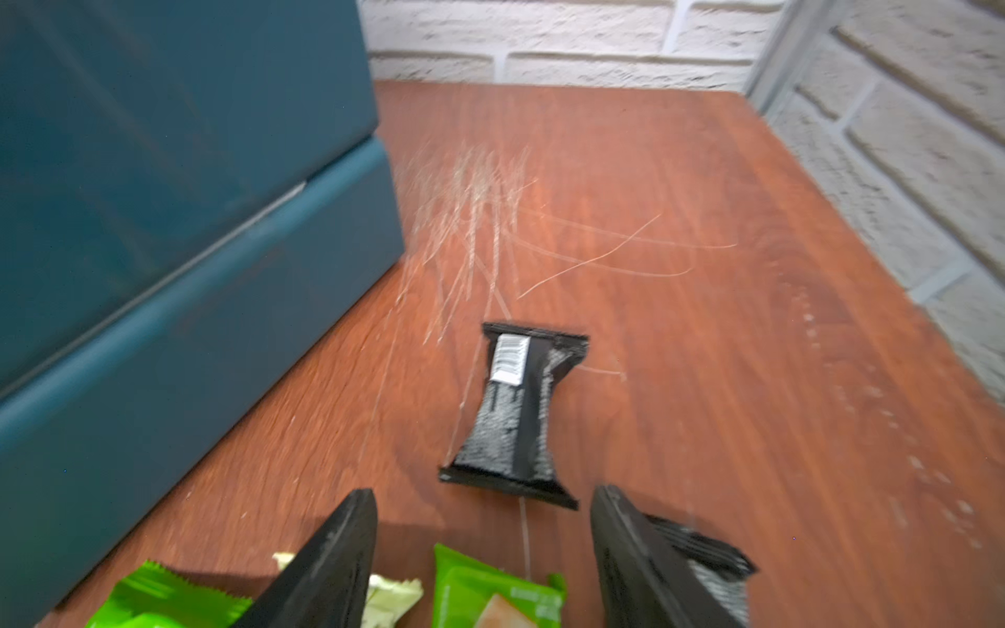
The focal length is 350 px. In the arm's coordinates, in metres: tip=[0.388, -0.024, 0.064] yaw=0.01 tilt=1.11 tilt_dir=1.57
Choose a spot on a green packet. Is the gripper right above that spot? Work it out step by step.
Green packet: pixel (492, 586)
Where the gripper would land: (487, 536)
Gap right in the image ≈ 0.002 m
Gap up in the image ≈ -0.015 m
Image right, in the arm's axes = (cos(yaw), sin(yaw)) = (cos(0.01), sin(0.01)) = (1.000, 0.010)
Image up, in the arm's axes = (-sin(yaw), cos(yaw)) = (-0.010, 1.000)
Move = gap right × image right + gap up × image up = 0.002 × (1.000, 0.010) + (-0.015) × (-0.010, 1.000) = (0.002, -0.015) m
Target = tip + move = (0.388, -0.024) + (0.002, -0.015) = (0.390, -0.039) m
Distance to move = √(0.002² + (-0.015)²) = 0.015 m
Lined up (within 0.02 m)? 0.015 < 0.02, so yes
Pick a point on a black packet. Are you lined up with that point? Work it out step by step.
Black packet: pixel (514, 413)
Where the gripper would land: (487, 536)
Gap right in the image ≈ 0.009 m
Gap up in the image ≈ 0.035 m
Image right, in the arm's axes = (cos(yaw), sin(yaw)) = (cos(0.01), sin(0.01)) = (1.000, 0.010)
Image up, in the arm's axes = (-sin(yaw), cos(yaw)) = (-0.010, 1.000)
Move = gap right × image right + gap up × image up = 0.009 × (1.000, 0.010) + 0.035 × (-0.010, 1.000) = (0.009, 0.035) m
Target = tip + move = (0.388, -0.024) + (0.009, 0.035) = (0.397, 0.011) m
Distance to move = √(0.009² + 0.035²) = 0.036 m
Lined up (within 0.02 m)? 0.036 ≥ 0.02, so no
